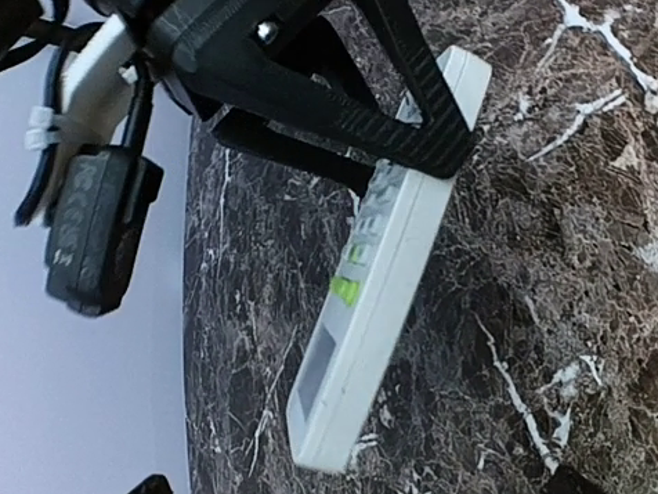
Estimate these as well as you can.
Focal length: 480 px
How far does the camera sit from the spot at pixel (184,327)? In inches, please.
24.9 inches
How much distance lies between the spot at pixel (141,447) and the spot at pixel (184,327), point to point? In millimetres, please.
178 millimetres
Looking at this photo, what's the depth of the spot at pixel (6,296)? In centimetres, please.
53.1 centimetres
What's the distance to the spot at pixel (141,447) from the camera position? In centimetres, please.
55.9 centimetres
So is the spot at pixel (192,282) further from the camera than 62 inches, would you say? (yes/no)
No
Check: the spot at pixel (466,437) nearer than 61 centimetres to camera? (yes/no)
Yes
